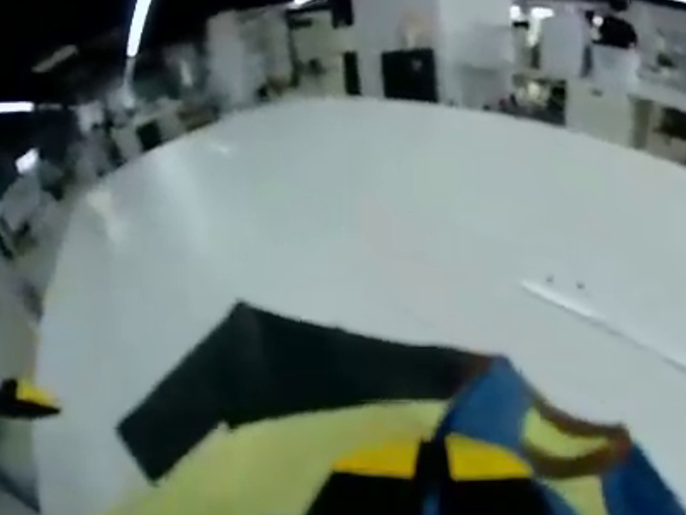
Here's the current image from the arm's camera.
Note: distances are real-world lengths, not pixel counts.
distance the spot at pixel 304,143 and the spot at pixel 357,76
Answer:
2.649 metres
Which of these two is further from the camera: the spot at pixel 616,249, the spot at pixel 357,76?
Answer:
The spot at pixel 357,76
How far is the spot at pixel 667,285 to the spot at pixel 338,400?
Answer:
0.371 metres
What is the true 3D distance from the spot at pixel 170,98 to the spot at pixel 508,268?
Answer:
5.850 metres
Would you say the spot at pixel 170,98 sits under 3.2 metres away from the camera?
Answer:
No
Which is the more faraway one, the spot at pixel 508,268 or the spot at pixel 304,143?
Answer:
The spot at pixel 304,143
